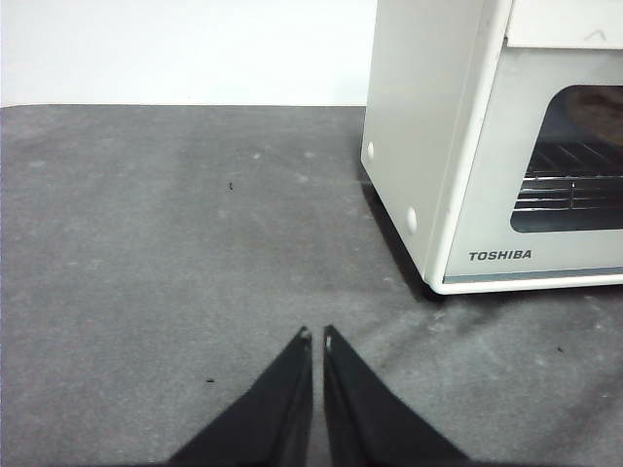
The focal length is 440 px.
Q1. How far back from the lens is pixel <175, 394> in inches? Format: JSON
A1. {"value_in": 10}

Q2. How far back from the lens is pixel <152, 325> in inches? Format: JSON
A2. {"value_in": 11}

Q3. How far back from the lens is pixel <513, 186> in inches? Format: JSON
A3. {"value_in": 10}

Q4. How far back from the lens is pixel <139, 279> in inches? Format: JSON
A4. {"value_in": 13}

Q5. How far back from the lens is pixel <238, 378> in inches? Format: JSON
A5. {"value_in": 10}

